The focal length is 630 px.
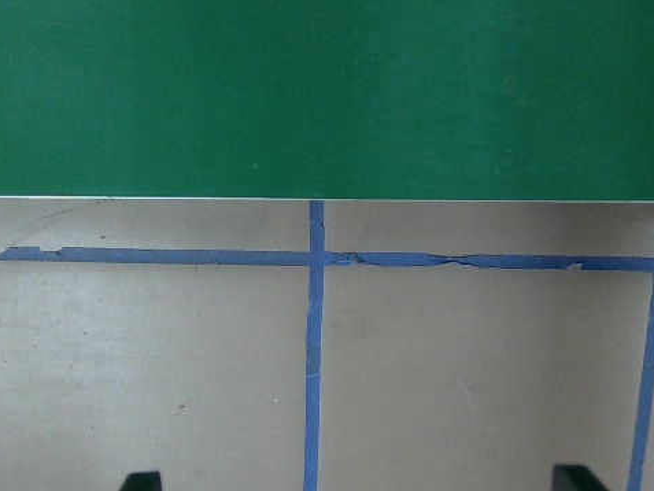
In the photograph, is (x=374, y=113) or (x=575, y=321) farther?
(x=575, y=321)

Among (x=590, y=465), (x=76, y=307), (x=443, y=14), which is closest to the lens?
(x=443, y=14)

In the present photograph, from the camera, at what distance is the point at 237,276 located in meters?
0.434

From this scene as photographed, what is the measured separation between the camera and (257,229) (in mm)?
428

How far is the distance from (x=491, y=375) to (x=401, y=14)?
253mm

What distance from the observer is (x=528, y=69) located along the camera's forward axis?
0.346 meters

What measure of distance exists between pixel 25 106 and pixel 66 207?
0.095m

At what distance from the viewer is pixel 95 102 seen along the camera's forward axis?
0.343 meters

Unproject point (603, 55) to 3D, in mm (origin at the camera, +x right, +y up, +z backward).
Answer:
(150, 103, -346)

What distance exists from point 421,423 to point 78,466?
251 millimetres

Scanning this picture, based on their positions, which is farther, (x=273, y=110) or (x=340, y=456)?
(x=340, y=456)

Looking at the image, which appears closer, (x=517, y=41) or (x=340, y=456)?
(x=517, y=41)

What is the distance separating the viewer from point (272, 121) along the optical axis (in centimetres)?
34.7

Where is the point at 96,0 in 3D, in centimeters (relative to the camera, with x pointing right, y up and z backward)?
(-12.3, 13.1, -33.5)

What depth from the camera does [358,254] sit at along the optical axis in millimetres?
432

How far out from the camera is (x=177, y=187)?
1.152ft

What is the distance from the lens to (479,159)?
35.3 cm

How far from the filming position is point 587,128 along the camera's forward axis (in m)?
0.352

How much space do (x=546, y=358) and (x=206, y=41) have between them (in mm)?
309

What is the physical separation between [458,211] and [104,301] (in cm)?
25.0

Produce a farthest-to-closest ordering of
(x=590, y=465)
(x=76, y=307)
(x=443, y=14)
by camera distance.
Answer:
(x=590, y=465), (x=76, y=307), (x=443, y=14)

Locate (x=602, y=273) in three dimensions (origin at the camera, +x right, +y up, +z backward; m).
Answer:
(0.189, -0.019, -0.438)

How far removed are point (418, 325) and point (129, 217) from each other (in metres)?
0.211
